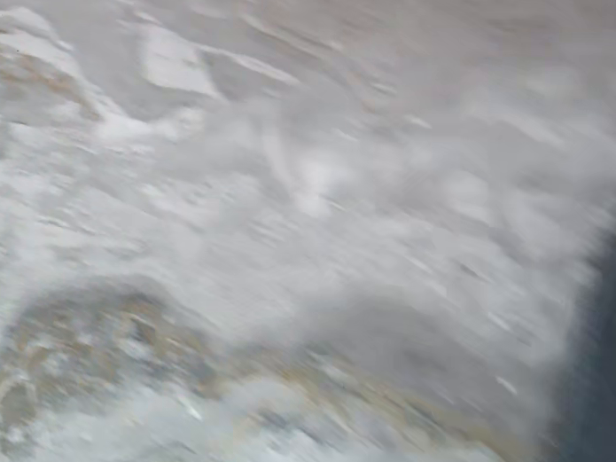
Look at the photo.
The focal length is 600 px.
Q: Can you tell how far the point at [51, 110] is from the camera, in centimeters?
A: 23.3 cm
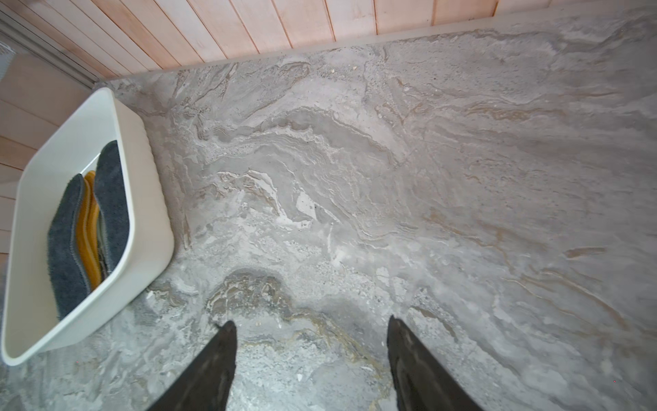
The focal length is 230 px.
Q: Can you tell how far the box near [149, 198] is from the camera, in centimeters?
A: 31.8 cm
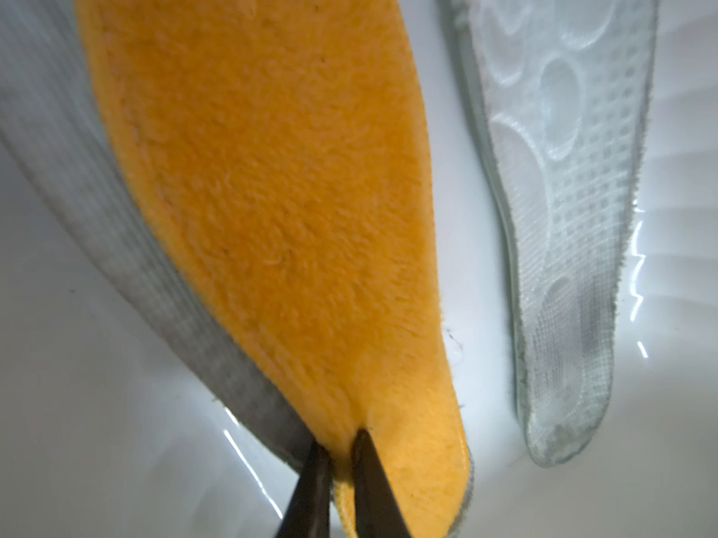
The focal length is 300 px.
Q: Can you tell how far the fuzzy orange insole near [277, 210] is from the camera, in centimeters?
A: 7.4 cm
